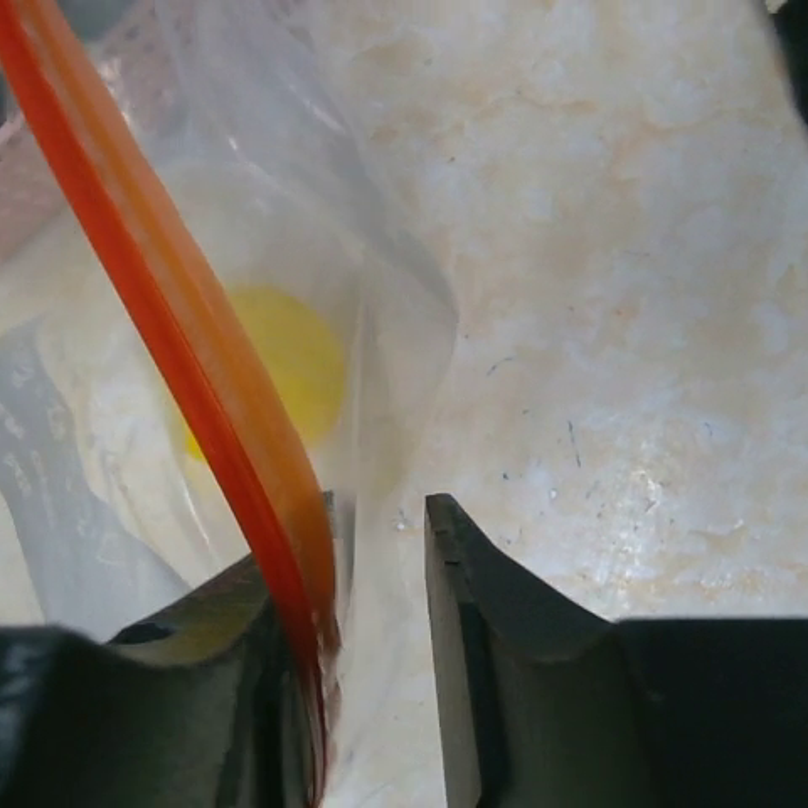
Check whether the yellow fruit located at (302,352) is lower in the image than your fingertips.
no
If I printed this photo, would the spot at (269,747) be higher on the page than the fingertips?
no
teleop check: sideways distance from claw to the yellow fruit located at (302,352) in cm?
left 4.7
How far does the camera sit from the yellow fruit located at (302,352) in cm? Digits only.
35.5
